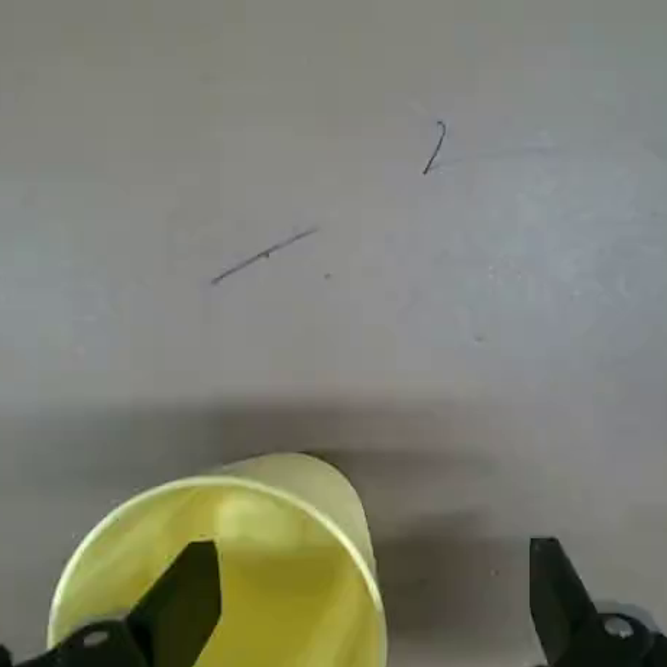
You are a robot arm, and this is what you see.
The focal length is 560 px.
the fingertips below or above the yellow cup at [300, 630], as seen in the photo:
above
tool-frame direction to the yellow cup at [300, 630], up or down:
down
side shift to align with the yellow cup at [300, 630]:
2.6 cm left
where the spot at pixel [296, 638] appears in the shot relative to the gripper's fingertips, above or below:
below
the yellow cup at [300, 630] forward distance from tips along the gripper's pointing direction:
1.7 cm
